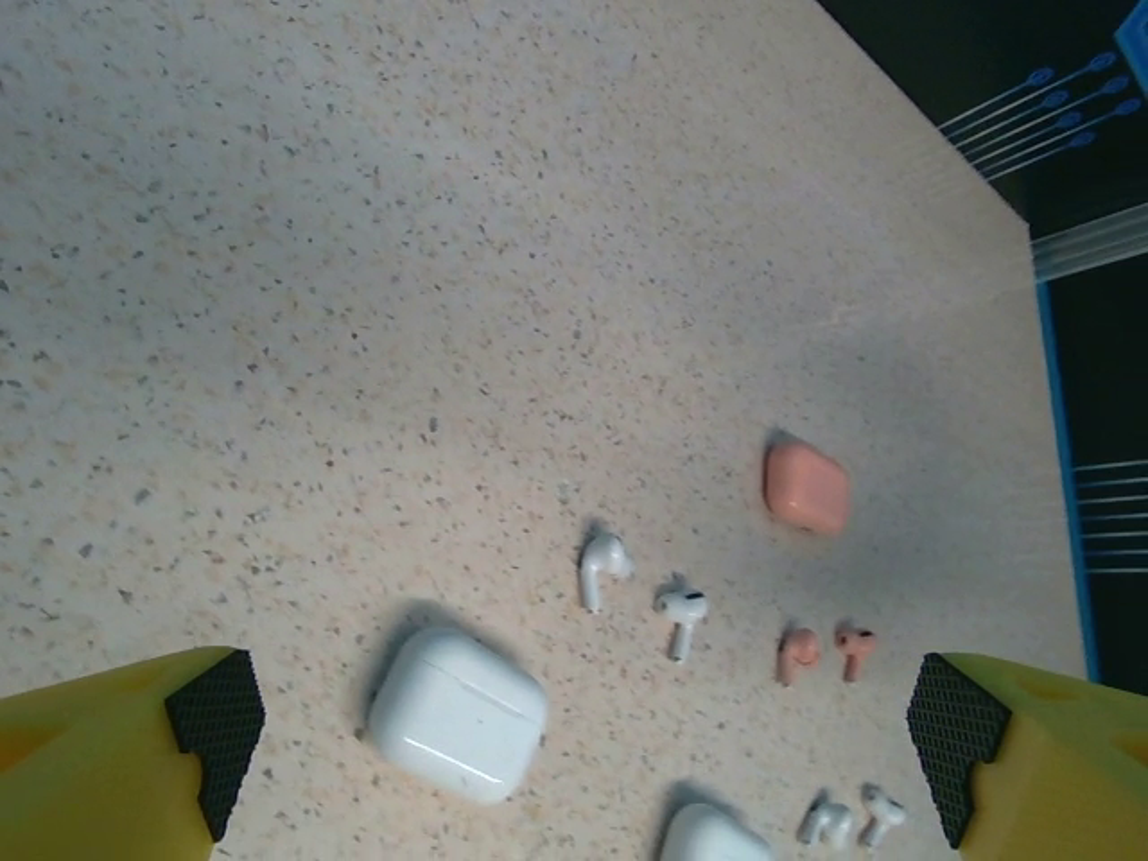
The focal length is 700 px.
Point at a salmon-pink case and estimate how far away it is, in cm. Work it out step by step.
Location: (806, 487)
Opposite edges: (807, 445), (807, 530)
Apparent size = 530 − 445 = 85 px
Actual size ≈ 4.5 cm
Distance from the camera = focal length × actual size / apparent size = 700 × 4.5 / 85 = 37.1 cm
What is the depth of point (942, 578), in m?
0.496
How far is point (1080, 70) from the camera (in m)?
0.582
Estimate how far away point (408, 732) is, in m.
0.211
